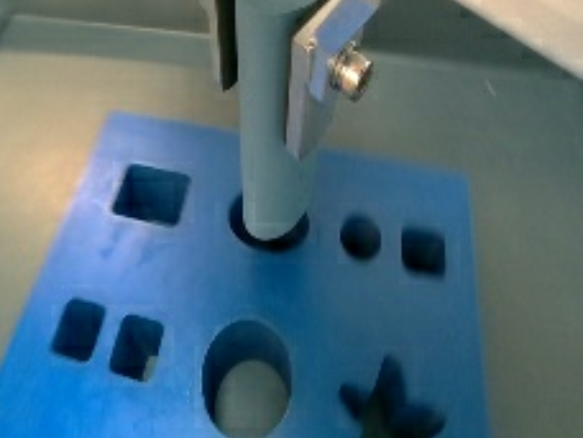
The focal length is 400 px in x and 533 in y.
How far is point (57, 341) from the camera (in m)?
0.204
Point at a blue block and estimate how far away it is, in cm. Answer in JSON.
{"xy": [147, 265], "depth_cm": 21.6}
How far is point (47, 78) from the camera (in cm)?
36.1
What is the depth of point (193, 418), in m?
0.180
